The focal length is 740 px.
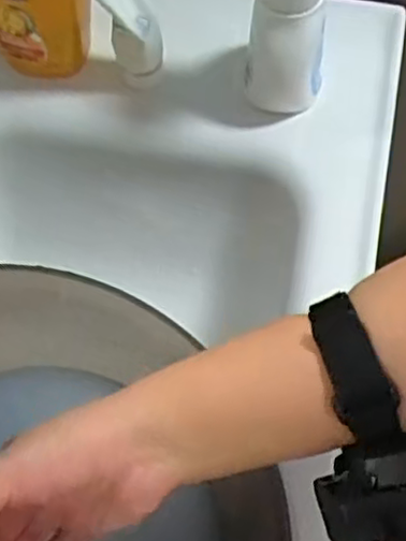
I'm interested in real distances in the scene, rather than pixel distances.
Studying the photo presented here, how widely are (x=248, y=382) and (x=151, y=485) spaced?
68 millimetres

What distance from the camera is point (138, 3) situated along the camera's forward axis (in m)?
0.602

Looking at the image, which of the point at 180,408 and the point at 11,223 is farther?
the point at 11,223

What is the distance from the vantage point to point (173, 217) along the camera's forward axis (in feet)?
2.236

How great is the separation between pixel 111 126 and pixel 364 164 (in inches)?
8.66

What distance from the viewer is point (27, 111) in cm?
63.5

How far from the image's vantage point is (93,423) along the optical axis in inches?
13.16

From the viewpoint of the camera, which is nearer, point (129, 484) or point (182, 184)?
point (129, 484)

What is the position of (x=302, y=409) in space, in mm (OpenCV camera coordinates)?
(44, 63, 328)

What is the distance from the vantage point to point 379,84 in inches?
25.86

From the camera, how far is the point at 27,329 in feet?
1.825

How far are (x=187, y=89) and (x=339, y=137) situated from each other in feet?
0.446

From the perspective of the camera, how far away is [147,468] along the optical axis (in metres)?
0.340

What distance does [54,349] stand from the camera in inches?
22.60

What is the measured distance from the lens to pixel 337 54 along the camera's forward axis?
0.643 meters

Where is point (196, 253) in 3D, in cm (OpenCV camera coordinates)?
(-0.7, -1.5, 69.5)

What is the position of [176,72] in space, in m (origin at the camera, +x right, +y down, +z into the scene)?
(-0.022, -0.166, 0.632)

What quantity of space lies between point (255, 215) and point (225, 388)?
0.356 m

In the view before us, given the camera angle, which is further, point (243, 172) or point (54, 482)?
point (243, 172)

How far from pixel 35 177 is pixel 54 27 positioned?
135 mm

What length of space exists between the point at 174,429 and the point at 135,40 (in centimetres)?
38.2
